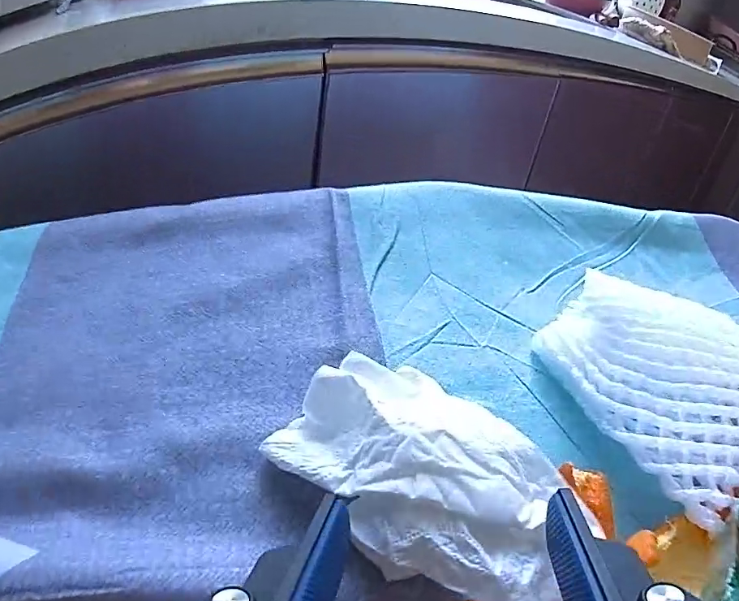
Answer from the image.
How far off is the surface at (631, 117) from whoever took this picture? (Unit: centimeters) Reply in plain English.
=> Approximately 73.1 cm.
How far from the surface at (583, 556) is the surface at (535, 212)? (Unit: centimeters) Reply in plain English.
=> 23.0 cm or so.
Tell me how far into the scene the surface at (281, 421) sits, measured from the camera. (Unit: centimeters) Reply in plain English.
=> About 16.5 cm.
